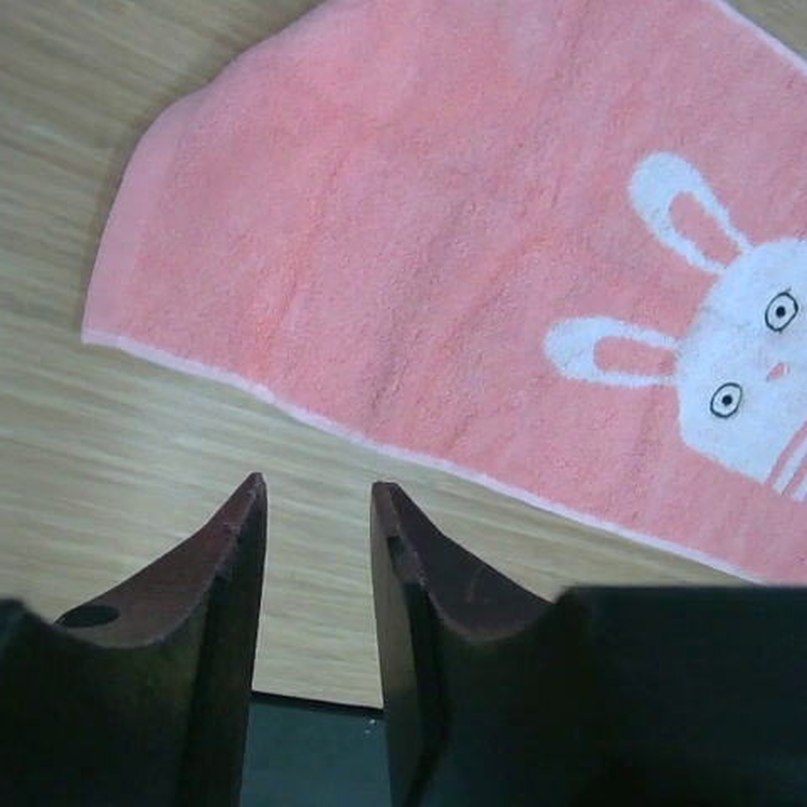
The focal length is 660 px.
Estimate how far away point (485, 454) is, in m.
0.32
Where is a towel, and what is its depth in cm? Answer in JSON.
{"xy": [540, 247], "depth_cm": 29.4}
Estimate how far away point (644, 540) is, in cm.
36.4
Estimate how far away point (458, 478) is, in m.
0.32
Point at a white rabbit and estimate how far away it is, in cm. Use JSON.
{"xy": [764, 352], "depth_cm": 34.4}
